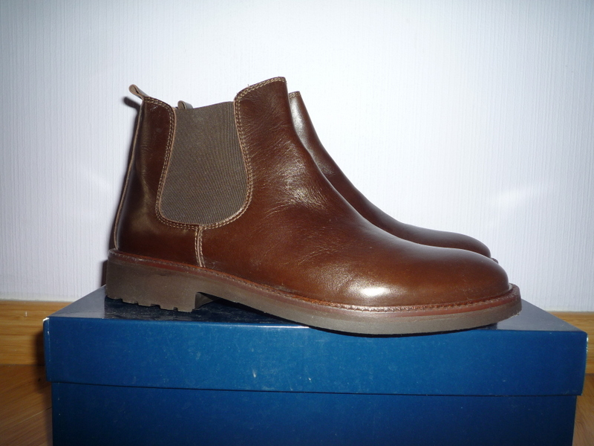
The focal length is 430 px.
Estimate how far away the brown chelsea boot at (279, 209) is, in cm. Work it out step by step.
Endpoints: (107, 253), (522, 306)
Physical size ≈ 30.1 cm
Size in pixels = sqrt((522 - 107)^2 + (306 - 253)^2) = 418 px
Depth = focal length * physical size / size in pixels = 430 * 30.1 / 418 = 31.0 cm
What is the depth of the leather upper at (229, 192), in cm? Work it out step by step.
Endpoints: (114, 236), (508, 279)
Physical size ≈ 28.5 cm
Size in pixels = sqrt((508 - 114)^2 + (279 - 236)^2) = 396 px
Depth = focal length * physical size / size in pixels = 430 * 28.5 / 396 = 30.9 cm
